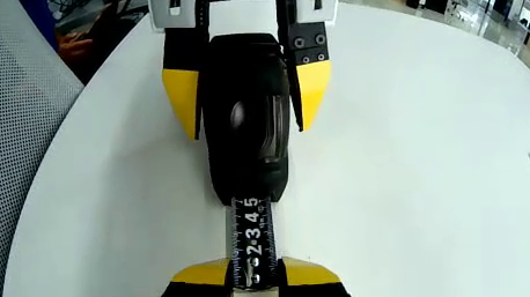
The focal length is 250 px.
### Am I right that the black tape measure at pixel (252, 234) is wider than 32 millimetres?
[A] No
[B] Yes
A

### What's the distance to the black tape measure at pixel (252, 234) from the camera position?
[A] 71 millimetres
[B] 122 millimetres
B

